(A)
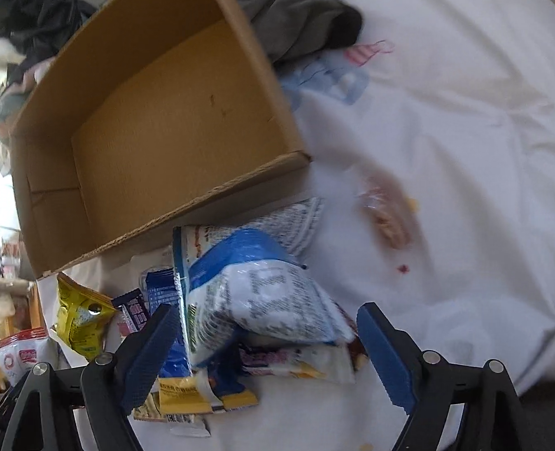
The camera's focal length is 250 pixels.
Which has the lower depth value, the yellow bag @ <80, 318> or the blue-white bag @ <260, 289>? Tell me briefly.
The blue-white bag, by the look of it.
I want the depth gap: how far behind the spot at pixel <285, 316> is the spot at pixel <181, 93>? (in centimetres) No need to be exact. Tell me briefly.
9 centimetres.
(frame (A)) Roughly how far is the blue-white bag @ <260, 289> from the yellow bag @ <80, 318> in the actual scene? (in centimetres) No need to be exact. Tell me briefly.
Straight line: 22 centimetres.
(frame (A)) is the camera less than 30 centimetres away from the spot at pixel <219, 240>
Yes
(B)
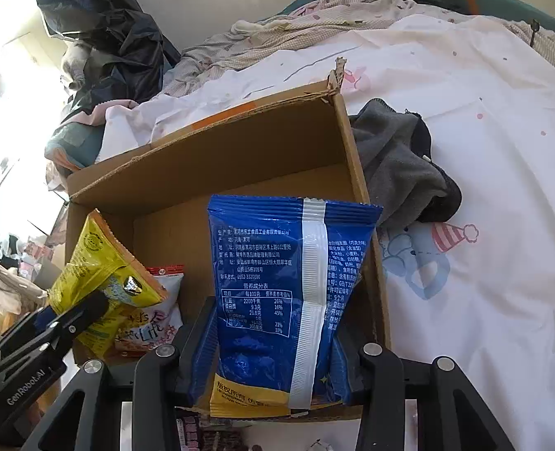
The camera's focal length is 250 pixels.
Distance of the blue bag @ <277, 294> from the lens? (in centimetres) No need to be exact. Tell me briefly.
That's 9 centimetres.
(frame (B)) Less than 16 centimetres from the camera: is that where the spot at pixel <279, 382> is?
Yes
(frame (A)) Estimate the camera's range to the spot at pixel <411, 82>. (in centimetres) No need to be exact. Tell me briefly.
Its depth is about 16 centimetres.
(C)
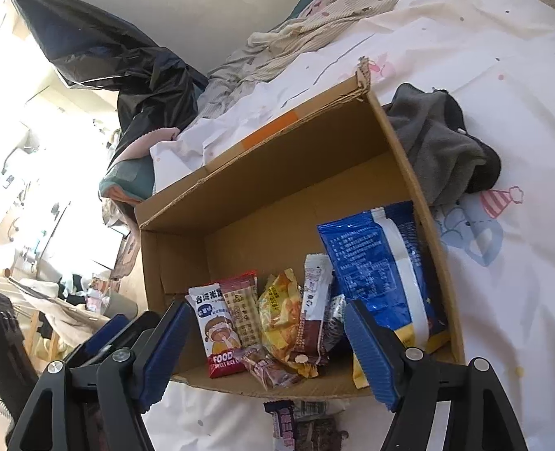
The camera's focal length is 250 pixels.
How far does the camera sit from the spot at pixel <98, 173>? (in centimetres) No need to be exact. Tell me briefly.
Approximately 246 centimetres.
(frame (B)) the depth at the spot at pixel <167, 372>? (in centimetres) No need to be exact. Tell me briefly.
The spot at pixel <167, 372> sits about 6 centimetres away.
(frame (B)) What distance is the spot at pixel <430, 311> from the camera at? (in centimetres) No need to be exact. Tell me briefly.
18 centimetres.
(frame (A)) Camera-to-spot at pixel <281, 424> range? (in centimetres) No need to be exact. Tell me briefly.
Close to 14 centimetres.
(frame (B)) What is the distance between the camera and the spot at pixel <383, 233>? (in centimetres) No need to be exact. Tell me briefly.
The spot at pixel <383, 233> sits about 24 centimetres away.
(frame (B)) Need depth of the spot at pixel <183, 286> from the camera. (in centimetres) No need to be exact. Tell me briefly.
About 25 centimetres from the camera.
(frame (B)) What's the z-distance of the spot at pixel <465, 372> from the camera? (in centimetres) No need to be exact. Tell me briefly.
The camera is 13 centimetres from the spot at pixel <465, 372>.
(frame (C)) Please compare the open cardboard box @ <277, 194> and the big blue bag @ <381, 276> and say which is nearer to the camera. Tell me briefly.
The big blue bag.
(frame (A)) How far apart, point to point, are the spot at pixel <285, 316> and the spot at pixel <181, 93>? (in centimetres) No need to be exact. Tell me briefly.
approx 21 centimetres
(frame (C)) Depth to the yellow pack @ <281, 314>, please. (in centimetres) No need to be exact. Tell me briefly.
About 20 centimetres.
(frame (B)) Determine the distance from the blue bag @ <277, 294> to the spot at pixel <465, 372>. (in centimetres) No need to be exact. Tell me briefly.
roughly 18 centimetres
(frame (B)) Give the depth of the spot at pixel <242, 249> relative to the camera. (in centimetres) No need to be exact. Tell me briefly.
The camera is 9 centimetres from the spot at pixel <242, 249>.
